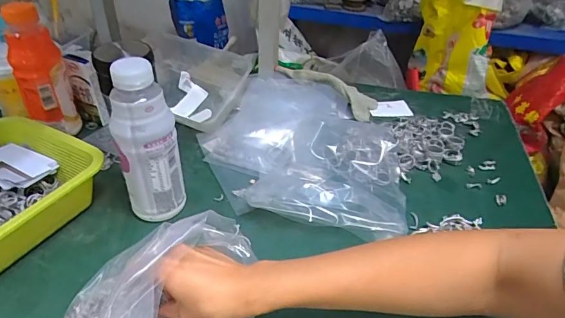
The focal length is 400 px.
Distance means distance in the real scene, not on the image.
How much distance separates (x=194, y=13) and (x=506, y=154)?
75.91 inches

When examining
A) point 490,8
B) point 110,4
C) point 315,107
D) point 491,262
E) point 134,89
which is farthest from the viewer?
point 490,8

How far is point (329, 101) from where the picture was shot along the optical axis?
68.2cm

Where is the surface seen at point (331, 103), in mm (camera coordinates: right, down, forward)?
(84, -95, 686)

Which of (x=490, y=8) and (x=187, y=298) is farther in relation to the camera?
(x=490, y=8)

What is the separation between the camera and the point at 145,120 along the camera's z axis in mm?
417

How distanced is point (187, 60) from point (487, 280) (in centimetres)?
61.5

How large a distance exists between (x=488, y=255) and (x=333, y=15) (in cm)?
166.4

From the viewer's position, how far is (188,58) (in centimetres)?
74.4

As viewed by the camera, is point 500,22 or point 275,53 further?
point 500,22

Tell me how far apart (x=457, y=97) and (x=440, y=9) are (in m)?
0.77

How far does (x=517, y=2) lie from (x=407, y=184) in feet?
4.12

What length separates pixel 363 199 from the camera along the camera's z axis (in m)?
0.46

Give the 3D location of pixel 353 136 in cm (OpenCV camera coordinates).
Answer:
(11.7, -3.7, 66.2)

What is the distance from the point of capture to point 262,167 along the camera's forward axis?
0.57 metres

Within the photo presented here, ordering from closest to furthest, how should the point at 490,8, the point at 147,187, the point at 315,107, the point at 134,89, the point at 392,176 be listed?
the point at 134,89
the point at 147,187
the point at 392,176
the point at 315,107
the point at 490,8

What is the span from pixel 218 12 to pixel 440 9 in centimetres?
124.6

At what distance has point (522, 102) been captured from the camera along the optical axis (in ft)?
5.06

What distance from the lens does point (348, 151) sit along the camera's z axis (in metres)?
0.60

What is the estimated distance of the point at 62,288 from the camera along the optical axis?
421 mm

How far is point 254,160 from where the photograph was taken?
1.900 ft

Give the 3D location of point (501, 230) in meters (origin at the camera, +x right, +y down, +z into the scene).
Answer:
(0.179, 0.058, 0.327)
